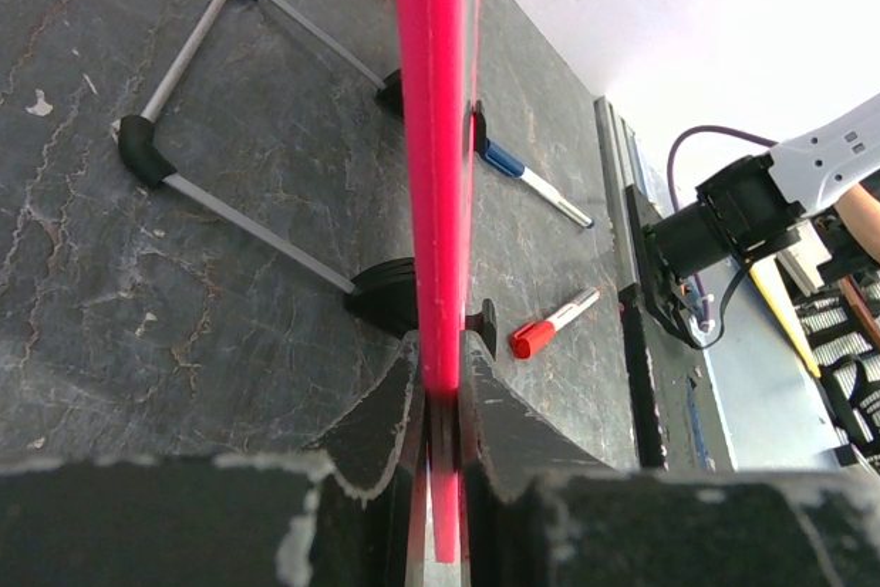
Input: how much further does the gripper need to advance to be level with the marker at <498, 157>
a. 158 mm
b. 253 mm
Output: b. 253 mm
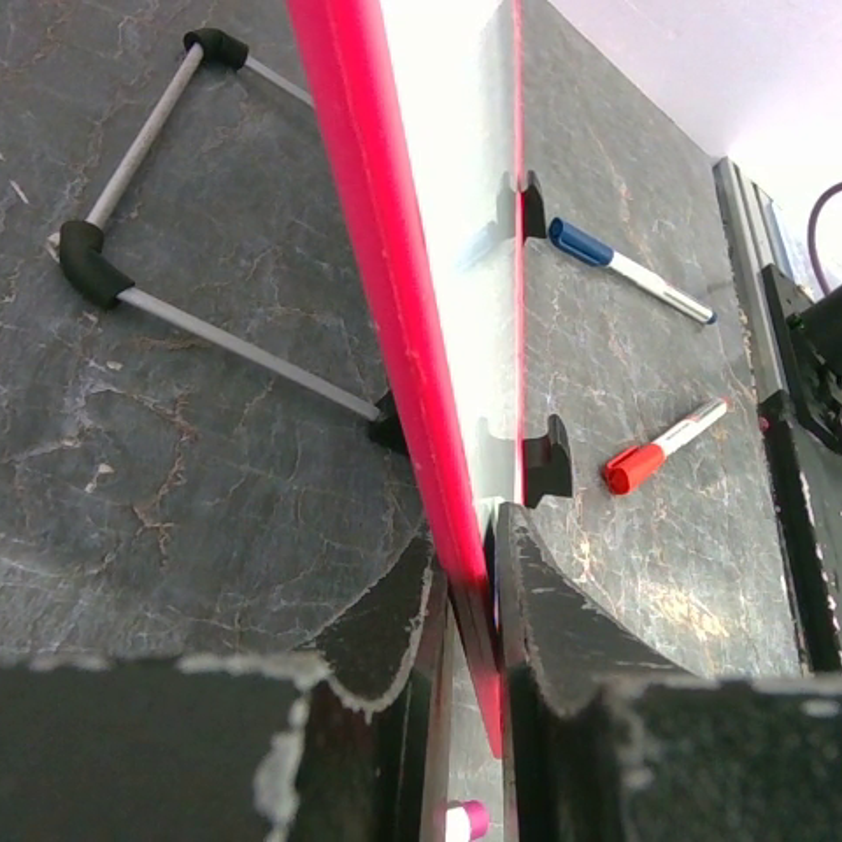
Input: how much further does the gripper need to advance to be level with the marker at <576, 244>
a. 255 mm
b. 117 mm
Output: a. 255 mm
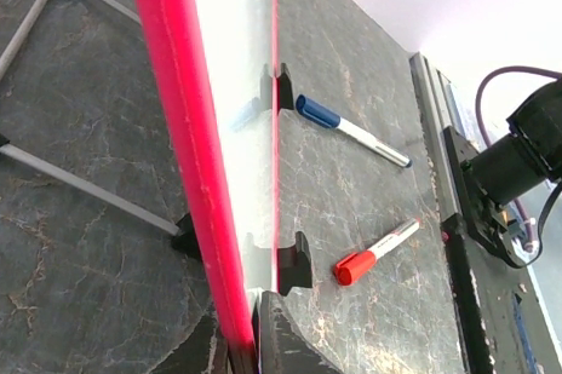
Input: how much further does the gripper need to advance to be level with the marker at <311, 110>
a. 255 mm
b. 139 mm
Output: a. 255 mm
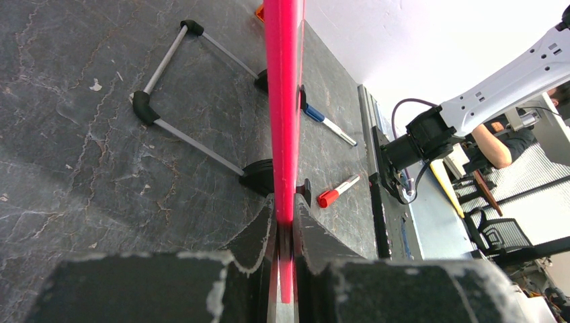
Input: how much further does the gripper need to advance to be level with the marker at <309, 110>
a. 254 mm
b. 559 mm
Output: a. 254 mm
